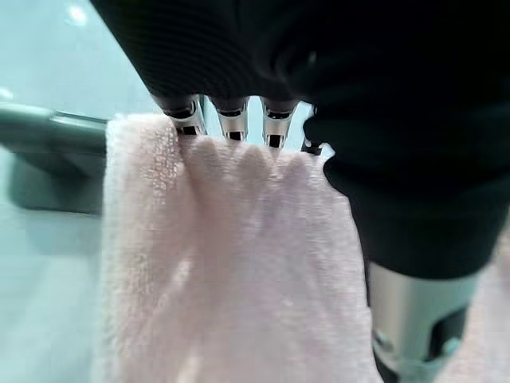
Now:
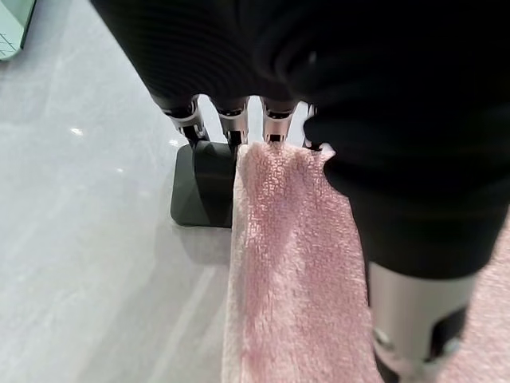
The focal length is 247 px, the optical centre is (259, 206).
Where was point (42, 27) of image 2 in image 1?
out of view
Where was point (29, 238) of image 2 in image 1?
out of view
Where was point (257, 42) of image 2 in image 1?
on the gripper
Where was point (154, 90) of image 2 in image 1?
on the gripper
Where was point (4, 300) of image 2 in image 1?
out of view
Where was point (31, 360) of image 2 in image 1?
out of view
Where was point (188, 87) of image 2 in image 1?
on the gripper
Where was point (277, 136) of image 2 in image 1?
on the gripper
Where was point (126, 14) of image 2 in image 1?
on the gripper
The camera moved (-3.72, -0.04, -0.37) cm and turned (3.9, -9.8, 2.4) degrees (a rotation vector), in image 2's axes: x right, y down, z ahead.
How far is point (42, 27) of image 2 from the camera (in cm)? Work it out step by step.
In image 1: out of view, so can't triangulate
Depth ≈ 23.4 cm
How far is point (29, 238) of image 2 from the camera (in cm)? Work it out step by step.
In image 1: out of view, so can't triangulate
Depth ≈ 19.4 cm
